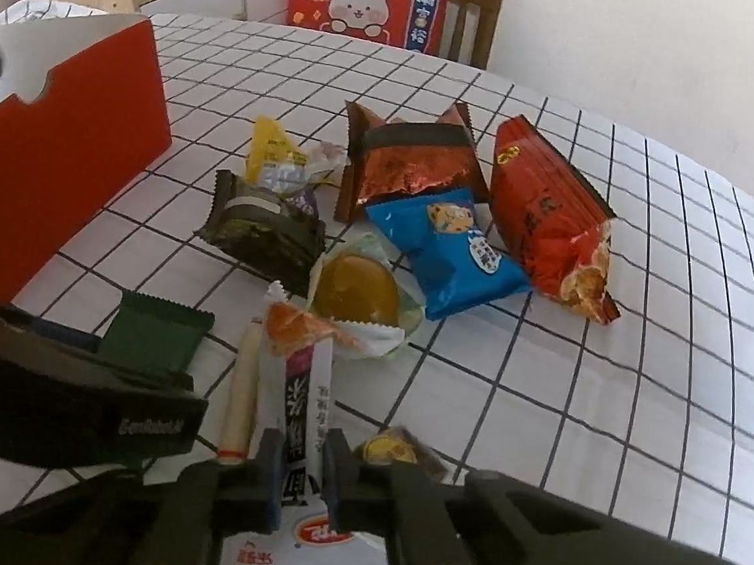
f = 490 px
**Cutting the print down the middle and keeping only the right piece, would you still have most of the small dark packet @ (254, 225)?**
No.

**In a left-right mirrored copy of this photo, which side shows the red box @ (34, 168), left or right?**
Right.

